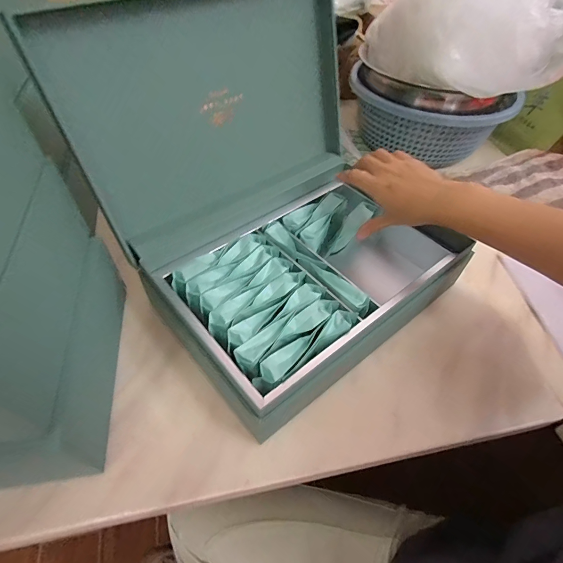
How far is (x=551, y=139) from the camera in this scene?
0.751 metres

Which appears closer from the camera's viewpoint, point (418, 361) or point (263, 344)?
point (263, 344)

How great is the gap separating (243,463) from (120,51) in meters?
0.422

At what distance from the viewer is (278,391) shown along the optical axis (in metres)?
0.320

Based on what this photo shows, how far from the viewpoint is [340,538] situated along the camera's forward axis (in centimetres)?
40.6

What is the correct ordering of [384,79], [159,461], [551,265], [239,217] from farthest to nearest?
[384,79] → [239,217] → [551,265] → [159,461]

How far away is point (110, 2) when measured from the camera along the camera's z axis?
1.071ft

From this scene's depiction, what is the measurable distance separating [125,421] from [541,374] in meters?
0.489

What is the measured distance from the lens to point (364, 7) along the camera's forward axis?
0.927 meters

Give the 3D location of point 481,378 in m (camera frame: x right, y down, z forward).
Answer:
(0.239, 0.119, 0.405)

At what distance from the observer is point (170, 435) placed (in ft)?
1.128

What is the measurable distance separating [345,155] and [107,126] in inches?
18.47

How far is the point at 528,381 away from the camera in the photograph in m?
0.406

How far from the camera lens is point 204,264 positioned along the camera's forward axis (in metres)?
0.426

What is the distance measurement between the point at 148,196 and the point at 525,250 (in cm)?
42.4

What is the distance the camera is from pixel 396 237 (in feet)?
1.684

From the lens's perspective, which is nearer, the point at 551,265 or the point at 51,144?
the point at 51,144

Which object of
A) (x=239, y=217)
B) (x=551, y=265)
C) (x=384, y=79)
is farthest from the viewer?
(x=384, y=79)

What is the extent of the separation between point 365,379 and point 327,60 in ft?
1.385

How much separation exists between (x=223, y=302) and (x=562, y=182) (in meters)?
0.627

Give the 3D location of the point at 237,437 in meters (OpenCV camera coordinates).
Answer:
(-0.047, 0.166, 0.344)

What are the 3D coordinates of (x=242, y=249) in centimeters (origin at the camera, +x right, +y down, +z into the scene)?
(-5.2, -3.7, 44.6)

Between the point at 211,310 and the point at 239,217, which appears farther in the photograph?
the point at 239,217
